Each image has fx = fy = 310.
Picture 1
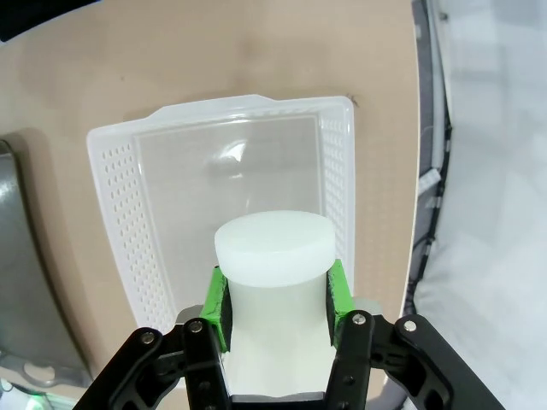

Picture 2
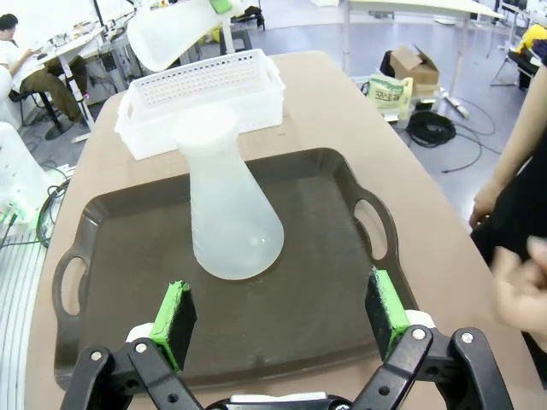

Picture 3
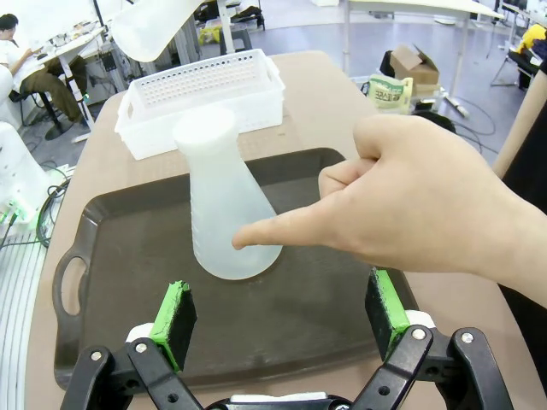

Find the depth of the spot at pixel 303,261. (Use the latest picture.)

~13.4 inches

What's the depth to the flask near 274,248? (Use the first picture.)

~4.8 inches

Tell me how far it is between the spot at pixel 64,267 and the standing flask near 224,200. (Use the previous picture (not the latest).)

~10.0 inches

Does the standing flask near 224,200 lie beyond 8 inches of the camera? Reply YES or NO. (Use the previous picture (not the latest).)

YES

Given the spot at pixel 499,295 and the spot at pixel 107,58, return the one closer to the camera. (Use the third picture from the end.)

the spot at pixel 107,58

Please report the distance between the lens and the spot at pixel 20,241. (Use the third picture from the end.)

~12.3 inches

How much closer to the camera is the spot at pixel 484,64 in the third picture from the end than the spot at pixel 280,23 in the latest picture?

124.1 inches

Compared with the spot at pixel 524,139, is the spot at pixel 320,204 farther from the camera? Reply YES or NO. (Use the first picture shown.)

NO

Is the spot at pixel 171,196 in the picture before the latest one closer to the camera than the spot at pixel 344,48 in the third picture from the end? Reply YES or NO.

NO

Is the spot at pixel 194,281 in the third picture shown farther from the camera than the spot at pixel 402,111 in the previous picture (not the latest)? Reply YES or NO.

NO

